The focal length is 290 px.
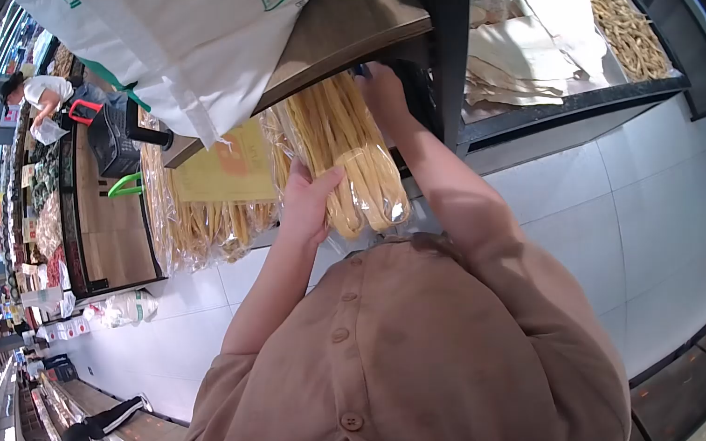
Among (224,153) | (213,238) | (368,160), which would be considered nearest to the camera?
(224,153)

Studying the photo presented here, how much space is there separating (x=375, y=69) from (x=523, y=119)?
274mm

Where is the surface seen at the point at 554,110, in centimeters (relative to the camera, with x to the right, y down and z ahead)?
(37.4, -20.7, 40.4)

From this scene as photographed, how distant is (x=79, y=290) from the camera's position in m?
1.174

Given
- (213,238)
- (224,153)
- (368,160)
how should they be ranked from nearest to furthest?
(224,153) → (368,160) → (213,238)

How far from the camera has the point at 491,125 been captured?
1.453 ft

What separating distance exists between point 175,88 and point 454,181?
311mm

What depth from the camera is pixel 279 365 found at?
8.89 inches

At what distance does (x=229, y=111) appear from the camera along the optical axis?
6.07 inches

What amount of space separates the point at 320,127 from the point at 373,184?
4.12 inches

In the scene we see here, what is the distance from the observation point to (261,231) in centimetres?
49.4

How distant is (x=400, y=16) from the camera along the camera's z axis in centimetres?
13.0

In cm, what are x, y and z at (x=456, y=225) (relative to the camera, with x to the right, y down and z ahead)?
(13.3, 0.5, 35.1)

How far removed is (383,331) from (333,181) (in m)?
0.199

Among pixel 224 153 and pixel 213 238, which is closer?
pixel 224 153

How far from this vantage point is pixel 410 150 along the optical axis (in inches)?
15.02

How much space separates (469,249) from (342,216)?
166 millimetres

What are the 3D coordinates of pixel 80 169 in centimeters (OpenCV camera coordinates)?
(-206.2, -45.1, 142.4)

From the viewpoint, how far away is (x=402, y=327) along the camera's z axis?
0.219 m

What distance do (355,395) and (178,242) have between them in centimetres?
48.9

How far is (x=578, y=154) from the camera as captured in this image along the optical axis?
106.8cm
